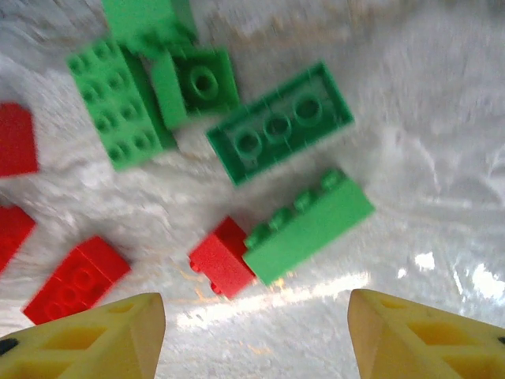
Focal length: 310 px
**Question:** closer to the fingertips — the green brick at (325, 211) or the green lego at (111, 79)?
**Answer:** The green brick

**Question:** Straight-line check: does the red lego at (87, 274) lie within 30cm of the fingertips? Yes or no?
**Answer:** Yes

